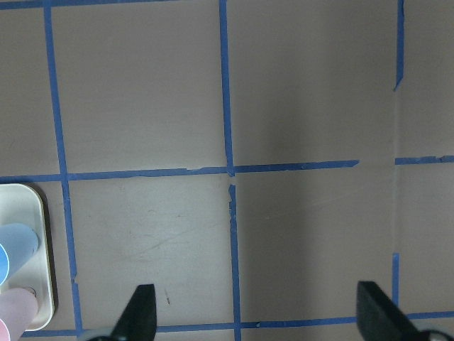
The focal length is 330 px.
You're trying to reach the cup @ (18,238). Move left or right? left
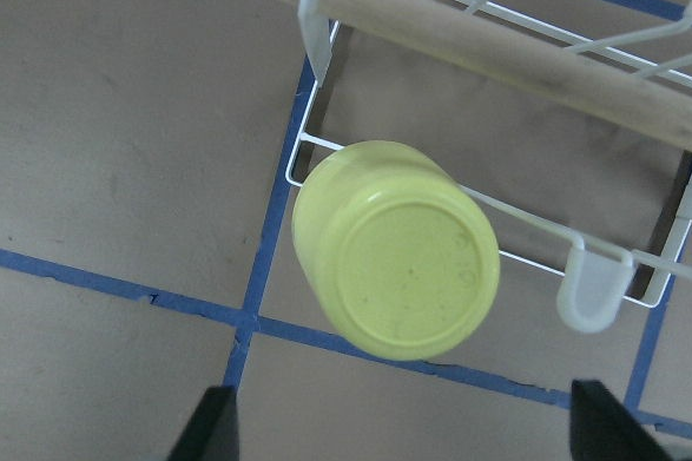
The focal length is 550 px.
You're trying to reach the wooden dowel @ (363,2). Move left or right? left
